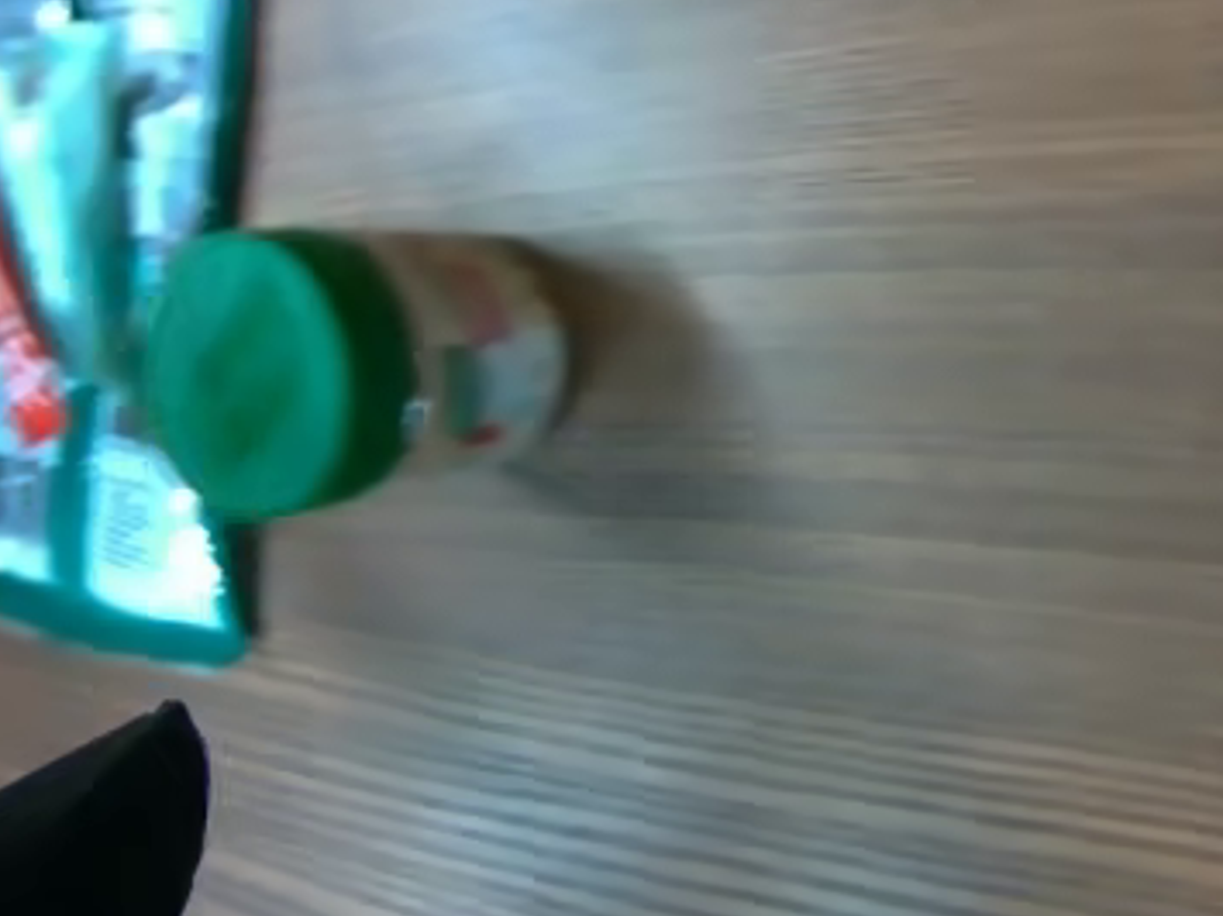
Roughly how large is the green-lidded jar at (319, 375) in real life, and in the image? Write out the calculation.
True span ≈ 10.0 cm
Opposite edges: (142, 375), (563, 375)
Apparent span = 563 - 142 = 421 px
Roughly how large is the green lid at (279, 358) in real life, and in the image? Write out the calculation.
True span ≈ 6.2 cm
Opposite edges: (279, 232), (279, 514)
Apparent span = 514 - 232 = 282 px
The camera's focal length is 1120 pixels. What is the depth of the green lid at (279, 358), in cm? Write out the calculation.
Distance = focal length · true span / apparent span = 1120 · 6.2 / 282 = 24.6 cm
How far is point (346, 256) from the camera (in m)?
0.248
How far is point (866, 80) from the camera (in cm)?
26.5
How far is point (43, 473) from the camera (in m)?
0.390
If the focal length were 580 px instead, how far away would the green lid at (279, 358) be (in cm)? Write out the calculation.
Distance = focal length · true span / apparent span = 580 · 6.2 / 282 = 12.8 cm
